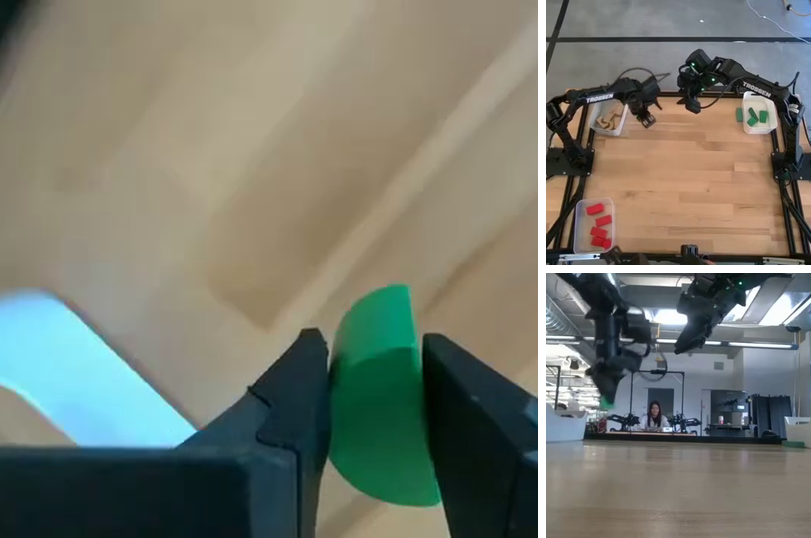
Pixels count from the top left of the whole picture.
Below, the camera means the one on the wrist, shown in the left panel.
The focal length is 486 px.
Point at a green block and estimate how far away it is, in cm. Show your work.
Pixel: (375, 336)
Endpoints: (362, 298), (388, 500)
Span in pixels = √((388 − 362)² + (500 − 298)²) = 204 px
Actual span ≈ 4.6 cm
Depth = focal length × actual span ÷ span in pixels = 486 × 4.6 ÷ 204 = 11.0 cm
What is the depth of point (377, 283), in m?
0.196
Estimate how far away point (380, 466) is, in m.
0.098
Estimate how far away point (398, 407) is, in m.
0.094
